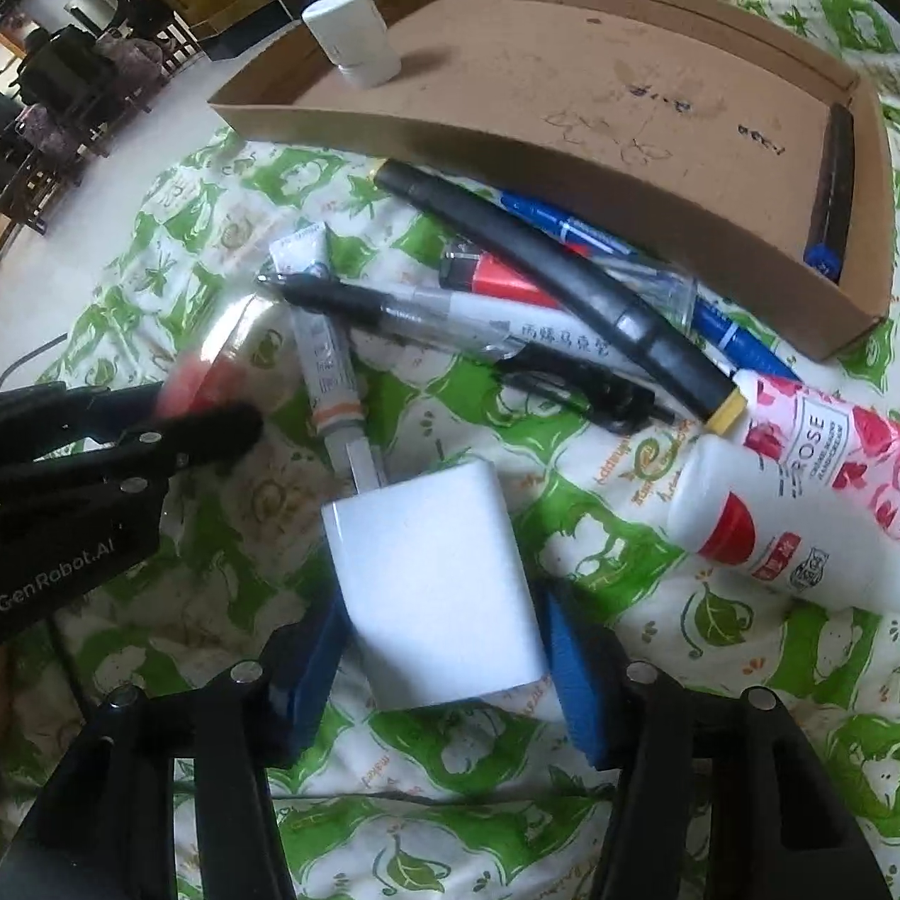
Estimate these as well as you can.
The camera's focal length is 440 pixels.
Would swinging the camera right bring the rose-print tube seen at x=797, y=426 closer to the middle of the image? yes
If this photo were rotated 90 degrees clockwise, would the white bottle seen at x=743, y=512 be above or below the white plug-in charger block seen at x=427, y=560? below
Suppose something hits the rose-print tube on the side next to the white plug-in charger block seen at x=427, y=560. Does the rose-print tube move left or right in the image? right
